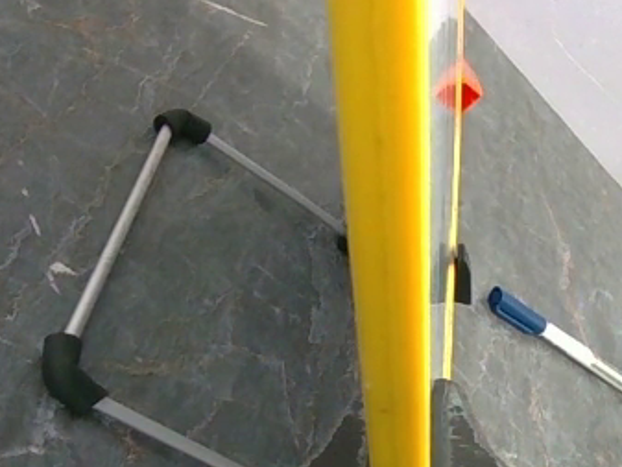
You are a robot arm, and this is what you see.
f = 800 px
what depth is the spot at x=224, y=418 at Roughly 27.4 centimeters.
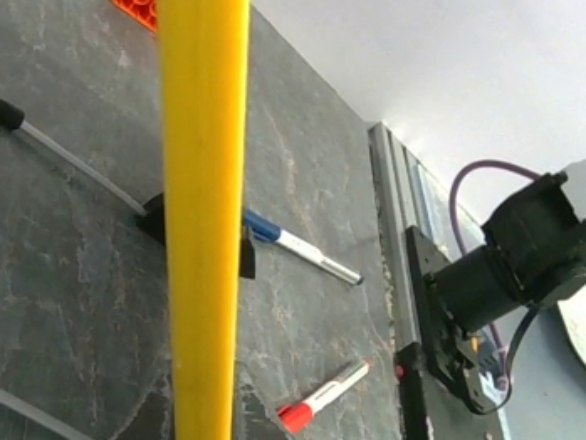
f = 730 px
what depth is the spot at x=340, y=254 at Roughly 57.9 centimeters.
